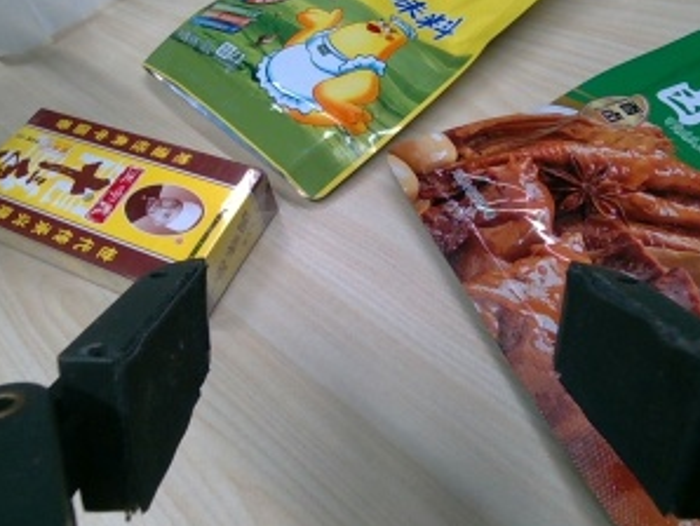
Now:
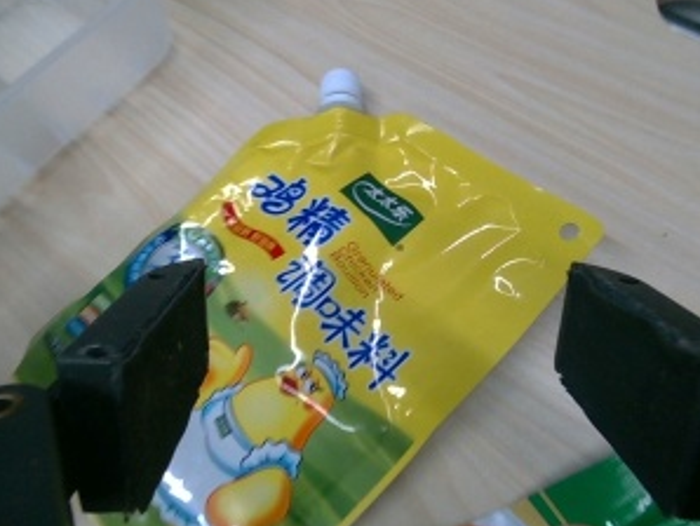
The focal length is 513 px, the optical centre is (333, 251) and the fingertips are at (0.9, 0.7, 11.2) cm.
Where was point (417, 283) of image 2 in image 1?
out of view
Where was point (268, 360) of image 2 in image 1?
[356, 15]
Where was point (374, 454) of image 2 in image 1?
[441, 69]
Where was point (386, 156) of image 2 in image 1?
out of view
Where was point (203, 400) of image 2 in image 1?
[306, 38]
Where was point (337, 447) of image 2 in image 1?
[412, 63]
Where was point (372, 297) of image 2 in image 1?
out of view
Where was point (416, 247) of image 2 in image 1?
out of view
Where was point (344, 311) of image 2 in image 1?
out of view
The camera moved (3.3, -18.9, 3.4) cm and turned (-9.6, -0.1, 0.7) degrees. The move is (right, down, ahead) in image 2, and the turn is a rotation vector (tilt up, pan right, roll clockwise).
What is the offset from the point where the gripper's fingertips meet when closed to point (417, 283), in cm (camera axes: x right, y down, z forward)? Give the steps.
Match in image 1: out of view, so can't triangulate
Estimated depth ~ 19.9 cm
Right of the camera = (x - centre x) * depth / focal length = (417 - 333) * 19.9 / 513 = 3.3 cm
Down from the camera = (y - centre y) * depth / focal length = (283 - 251) * 19.9 / 513 = 1.2 cm
Offset = (right, down, depth) - fingertips = (3.3, 1.2, 19.9) - (0.9, 0.7, 11.2) = (2.4, 0.5, 8.7) cm
Between the fingers? no
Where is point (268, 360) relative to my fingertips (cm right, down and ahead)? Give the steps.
Match in image 1: (356, 15)
Lens distortion: small
With the camera's turn undone = (356, 15) rotated by (9.6, 0.1, -0.7) degrees = (356, -99)
Shift in y = -99 - 360 = -459 px
Pixels from centre = -99 - 251 = -350 px
Depth = (focal length * move down - pixels from centre * move ahead) / shift = (513 * (-18.9) - (-350) * 3.4) / (-459) = (-9695.7 - (-1190)) / (-459) = -8505.7 / (-459) = 18.5 cm
Right of the camera = (x - centre x) * depth / focal length = (268 - 333) * 18.5 / 513 = -2.3 cm
Down from the camera = (y - centre y) * depth / focal length = (360 - 251) * 18.5 / 513 = 3.9 cm
Offset = (right, down, depth) - fingertips = (-2.3, 3.9, 18.5) - (0.9, 0.7, 11.2) = (-3.2, 3.2, 7.3) cm
Between the fingers? no
